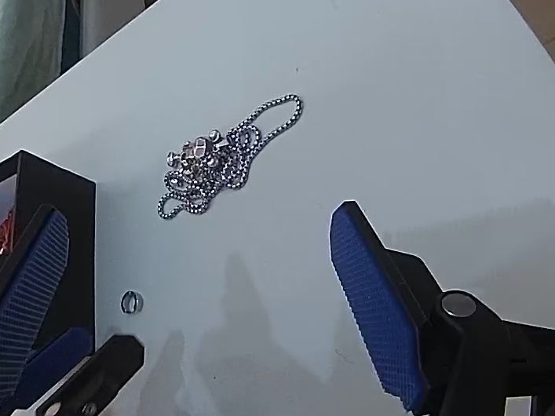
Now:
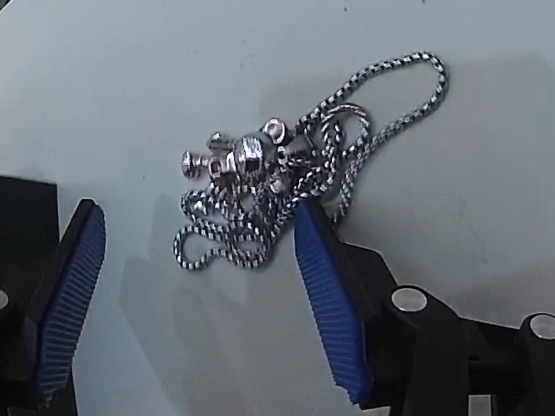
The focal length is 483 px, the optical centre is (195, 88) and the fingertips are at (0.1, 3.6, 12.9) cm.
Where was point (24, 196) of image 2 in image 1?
[78, 189]
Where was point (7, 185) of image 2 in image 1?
[69, 179]
